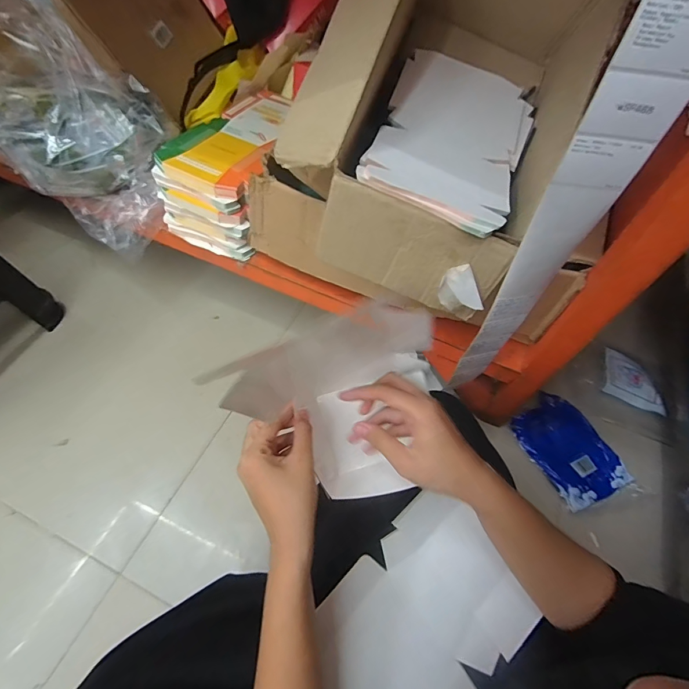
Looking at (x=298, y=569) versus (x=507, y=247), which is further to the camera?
(x=507, y=247)

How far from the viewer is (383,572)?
0.439 m

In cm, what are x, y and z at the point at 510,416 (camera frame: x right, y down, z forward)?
(31.2, 13.6, 73.0)

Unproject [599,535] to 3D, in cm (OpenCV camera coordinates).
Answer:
(42.4, 31.8, 64.7)

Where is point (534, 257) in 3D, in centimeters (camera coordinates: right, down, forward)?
(18.9, -8.6, 38.6)

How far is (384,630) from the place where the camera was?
413 millimetres

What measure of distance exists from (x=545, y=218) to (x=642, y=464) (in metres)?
0.613

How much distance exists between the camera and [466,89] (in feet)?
1.794

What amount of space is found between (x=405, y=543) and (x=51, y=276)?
87.0 cm

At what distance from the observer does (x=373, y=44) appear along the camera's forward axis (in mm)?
422

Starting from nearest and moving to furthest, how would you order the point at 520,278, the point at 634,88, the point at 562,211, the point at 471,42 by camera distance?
1. the point at 634,88
2. the point at 562,211
3. the point at 520,278
4. the point at 471,42

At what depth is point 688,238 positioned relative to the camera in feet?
1.149

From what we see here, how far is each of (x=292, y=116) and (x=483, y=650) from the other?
654 millimetres

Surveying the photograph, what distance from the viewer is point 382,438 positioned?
13.61 inches

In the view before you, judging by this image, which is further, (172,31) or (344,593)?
(172,31)

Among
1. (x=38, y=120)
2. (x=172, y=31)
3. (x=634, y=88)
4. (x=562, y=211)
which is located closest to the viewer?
(x=634, y=88)

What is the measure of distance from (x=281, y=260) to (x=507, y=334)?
1.200 feet

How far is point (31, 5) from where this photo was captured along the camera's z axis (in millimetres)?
629

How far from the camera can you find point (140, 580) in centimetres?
57.5

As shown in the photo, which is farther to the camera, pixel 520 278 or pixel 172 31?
pixel 172 31

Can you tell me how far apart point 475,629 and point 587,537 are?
1.119ft

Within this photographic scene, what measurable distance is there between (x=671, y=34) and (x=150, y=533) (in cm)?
79.3

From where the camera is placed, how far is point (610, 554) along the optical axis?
0.631 m
